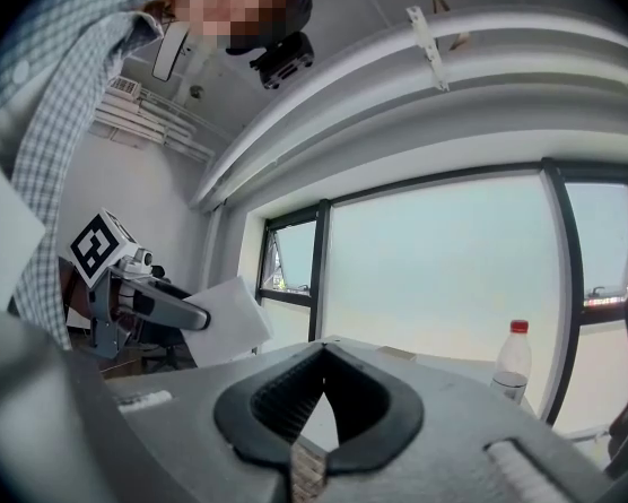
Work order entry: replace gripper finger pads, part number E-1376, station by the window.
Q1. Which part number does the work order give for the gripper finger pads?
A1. Part number E-1376

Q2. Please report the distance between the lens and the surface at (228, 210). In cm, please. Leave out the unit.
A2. 232.2

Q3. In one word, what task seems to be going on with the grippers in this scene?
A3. Demonstration

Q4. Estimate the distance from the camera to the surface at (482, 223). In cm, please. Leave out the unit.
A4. 74.7

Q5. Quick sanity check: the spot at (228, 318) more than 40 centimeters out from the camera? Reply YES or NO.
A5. NO

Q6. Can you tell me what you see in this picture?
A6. A wide-angle view past your dark gripper fingers shows a room with large frosted windows, a clear bottle, another gripper-like device with a black-and-white square marker, and a person in a checked shirt whose face is blurred.

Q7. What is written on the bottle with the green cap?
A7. The cap of the bottle by the window is red, not green.

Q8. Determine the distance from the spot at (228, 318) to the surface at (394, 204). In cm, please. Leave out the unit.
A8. 126.6

